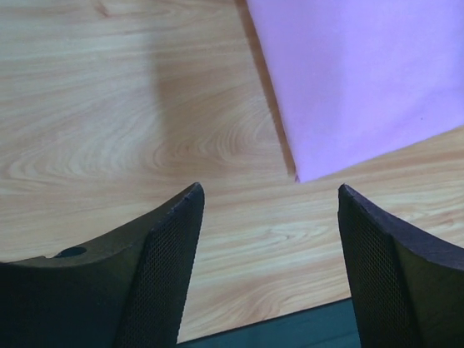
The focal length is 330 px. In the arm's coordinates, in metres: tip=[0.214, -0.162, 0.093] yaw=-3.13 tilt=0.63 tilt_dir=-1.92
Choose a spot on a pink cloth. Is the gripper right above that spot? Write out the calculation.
Pink cloth: pixel (393, 46)
Going straight down, the gripper lands at: (239, 146)
Offset right in the image ≈ 0.111 m
Offset up in the image ≈ 0.071 m
Image right, in the arm's axes = (cos(yaw), sin(yaw)) = (cos(-3.13), sin(-3.13)) = (-1.000, -0.012)
Image up, in the arm's axes = (-sin(yaw), cos(yaw)) = (0.012, -1.000)
Move = offset right · image right + offset up · image up = 0.111 · (-1.000, -0.012) + 0.071 · (0.012, -1.000) = (-0.110, -0.072) m
Goal = tip + move = (0.214, -0.162) + (-0.110, -0.072) = (0.104, -0.234) m
Distance to move = √((-0.110)² + (-0.072)²) = 0.131 m
Lined up (within 0.02 m)? 0.131 ≥ 0.02, so no
